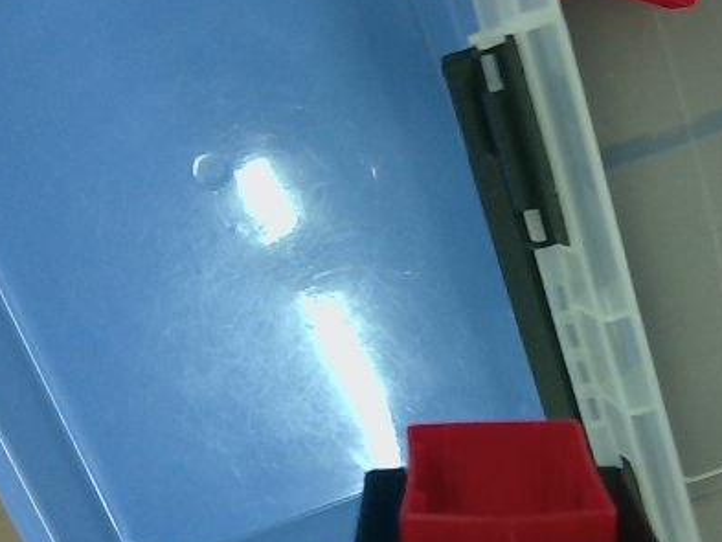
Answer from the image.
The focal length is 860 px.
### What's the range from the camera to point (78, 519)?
Maybe 0.416 m.

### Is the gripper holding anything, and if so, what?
No object can be seen held in the gripper.

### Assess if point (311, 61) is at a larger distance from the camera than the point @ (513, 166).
yep

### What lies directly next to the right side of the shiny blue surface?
A black strip

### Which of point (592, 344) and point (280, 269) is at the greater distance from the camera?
That would be point (280, 269).

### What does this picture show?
A close view of a shiny blue plastic surface with bright light reflections, bordered by a black strip and a translucent plastic edge, with a red gripper part at the bottom.

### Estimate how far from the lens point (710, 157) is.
The depth is 0.384 m.

